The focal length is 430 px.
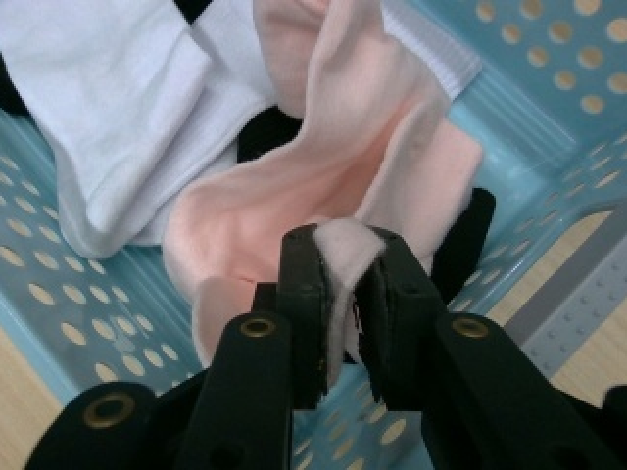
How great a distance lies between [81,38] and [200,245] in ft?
0.437

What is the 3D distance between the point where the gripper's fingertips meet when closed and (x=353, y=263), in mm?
22

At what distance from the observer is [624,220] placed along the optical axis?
0.114 m

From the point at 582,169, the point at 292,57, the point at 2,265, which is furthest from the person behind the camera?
the point at 582,169

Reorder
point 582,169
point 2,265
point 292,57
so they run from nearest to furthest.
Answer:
point 2,265 → point 292,57 → point 582,169

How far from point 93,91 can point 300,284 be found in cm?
15.4

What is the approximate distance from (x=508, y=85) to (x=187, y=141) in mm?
149

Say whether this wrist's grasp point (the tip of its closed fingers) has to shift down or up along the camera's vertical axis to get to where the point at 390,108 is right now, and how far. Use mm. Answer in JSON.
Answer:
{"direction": "up", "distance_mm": 46}

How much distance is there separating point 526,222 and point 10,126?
23.4cm

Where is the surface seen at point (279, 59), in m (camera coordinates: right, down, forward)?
(-0.012, -0.060, 0.146)

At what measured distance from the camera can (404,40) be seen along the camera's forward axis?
197 millimetres

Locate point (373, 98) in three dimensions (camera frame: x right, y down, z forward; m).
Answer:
(0.018, -0.041, 0.129)

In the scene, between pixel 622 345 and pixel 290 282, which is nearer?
pixel 290 282

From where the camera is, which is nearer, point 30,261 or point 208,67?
point 30,261

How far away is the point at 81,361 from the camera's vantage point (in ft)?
0.359

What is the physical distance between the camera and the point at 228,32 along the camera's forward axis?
0.190 metres

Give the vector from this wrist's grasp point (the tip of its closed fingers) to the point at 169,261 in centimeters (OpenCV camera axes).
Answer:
(-5.0, 0.2, 1.9)

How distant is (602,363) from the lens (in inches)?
7.19

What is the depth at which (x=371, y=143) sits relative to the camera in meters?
0.125

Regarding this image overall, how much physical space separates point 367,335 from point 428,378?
0.057ft

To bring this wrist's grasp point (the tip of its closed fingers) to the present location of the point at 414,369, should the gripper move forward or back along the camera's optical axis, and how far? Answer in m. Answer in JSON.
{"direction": "back", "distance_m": 0.035}

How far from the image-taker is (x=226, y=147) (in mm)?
173

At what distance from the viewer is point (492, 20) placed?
186 mm

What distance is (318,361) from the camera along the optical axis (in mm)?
78

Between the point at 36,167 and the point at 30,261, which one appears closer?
the point at 30,261

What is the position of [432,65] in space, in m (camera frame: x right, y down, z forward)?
(0.054, -0.077, 0.195)

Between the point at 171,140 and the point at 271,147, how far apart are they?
40mm
